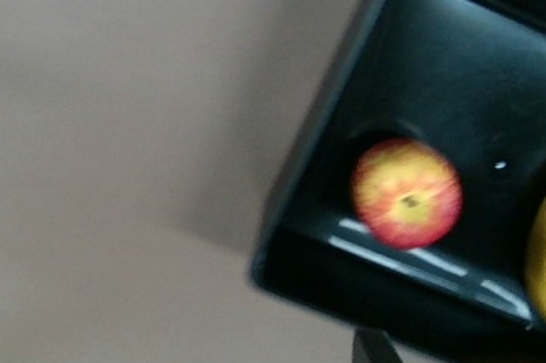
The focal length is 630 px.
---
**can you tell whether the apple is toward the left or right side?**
right

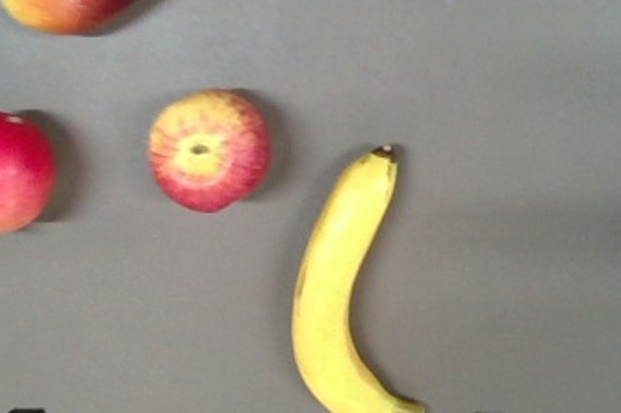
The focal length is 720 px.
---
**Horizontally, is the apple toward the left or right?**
left

